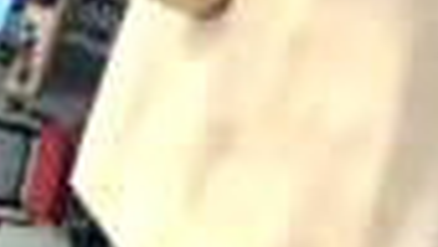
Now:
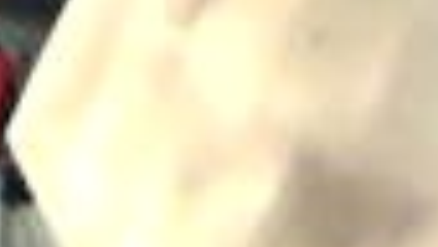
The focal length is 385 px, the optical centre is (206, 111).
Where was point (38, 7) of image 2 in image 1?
[83, 78]
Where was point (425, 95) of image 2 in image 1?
[372, 61]
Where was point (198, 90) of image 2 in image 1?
[217, 102]
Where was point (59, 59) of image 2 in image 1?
[111, 103]
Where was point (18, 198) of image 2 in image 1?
out of view
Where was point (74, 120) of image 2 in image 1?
[127, 153]
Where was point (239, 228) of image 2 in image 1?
[258, 197]
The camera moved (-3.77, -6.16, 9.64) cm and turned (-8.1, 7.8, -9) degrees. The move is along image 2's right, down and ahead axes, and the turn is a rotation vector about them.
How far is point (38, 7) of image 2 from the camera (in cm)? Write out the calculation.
Match in image 1: (83, 78)
Lens distortion: too large to triangulate
Estimated depth ≈ 240.0 cm
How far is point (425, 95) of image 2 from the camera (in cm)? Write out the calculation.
Match in image 1: (372, 61)
Lens distortion: too large to triangulate
Estimated depth ≈ 24.4 cm
